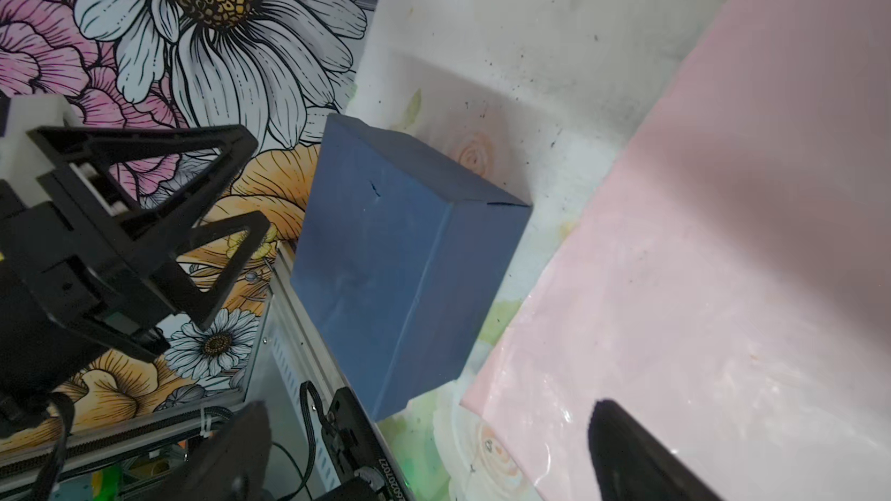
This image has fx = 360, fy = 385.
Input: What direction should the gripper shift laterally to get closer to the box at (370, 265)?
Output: left
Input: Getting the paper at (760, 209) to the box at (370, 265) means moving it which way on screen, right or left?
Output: left
